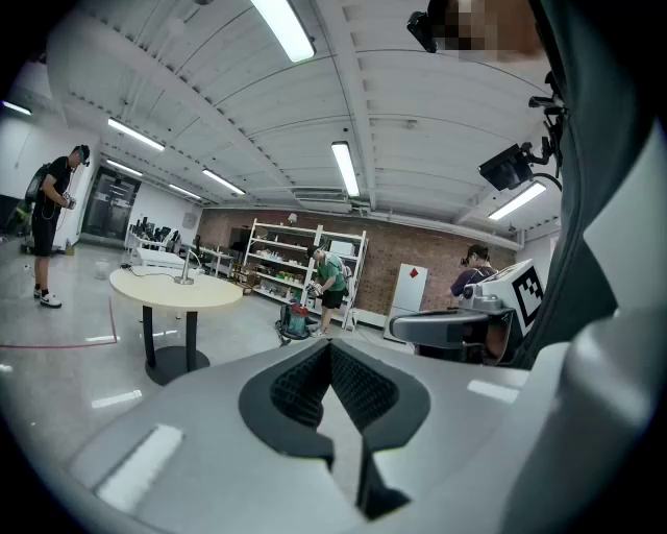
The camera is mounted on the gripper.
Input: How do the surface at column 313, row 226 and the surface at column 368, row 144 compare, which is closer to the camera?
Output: the surface at column 368, row 144
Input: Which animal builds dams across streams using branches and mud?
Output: a beaver
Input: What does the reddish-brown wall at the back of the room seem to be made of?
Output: brick
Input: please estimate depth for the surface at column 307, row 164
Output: ~2.68 m
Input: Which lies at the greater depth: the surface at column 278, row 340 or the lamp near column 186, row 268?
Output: the surface at column 278, row 340
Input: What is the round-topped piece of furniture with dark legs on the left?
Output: a table
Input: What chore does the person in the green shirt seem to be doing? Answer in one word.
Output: cleaning
